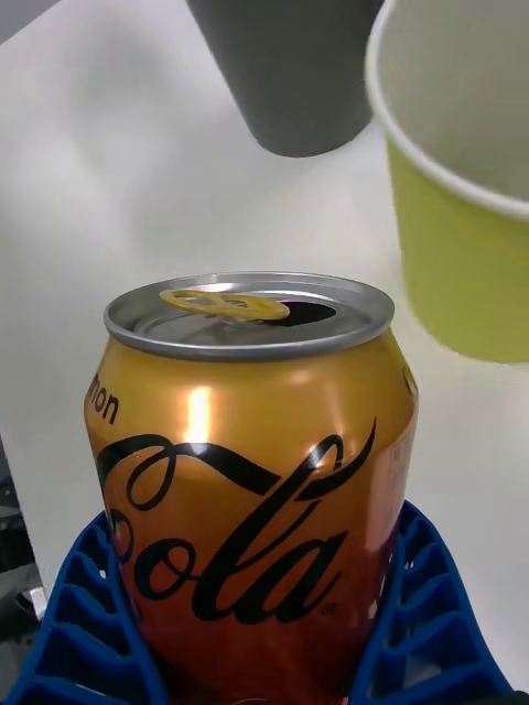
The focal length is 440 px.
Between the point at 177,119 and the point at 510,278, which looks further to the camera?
the point at 177,119

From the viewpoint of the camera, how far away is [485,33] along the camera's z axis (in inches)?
10.58

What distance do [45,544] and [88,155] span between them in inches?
20.92

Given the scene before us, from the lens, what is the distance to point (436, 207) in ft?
0.694

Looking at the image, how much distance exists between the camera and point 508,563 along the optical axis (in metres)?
0.321

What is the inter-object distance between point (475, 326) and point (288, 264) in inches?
8.59

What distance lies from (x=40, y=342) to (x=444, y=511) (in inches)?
18.62

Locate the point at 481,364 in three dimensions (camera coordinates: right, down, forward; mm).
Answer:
(194, 7, 378)

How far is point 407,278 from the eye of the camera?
1.232ft

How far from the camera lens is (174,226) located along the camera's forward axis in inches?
21.22

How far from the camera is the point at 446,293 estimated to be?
296mm

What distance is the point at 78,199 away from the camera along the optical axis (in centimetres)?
60.5

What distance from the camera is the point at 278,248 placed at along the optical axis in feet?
1.594

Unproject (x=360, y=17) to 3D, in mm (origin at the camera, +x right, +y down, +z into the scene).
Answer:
(86, -289, 365)

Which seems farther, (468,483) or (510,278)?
(468,483)

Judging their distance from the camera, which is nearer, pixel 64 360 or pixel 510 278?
pixel 510 278

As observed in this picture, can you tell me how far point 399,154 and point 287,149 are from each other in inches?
13.54
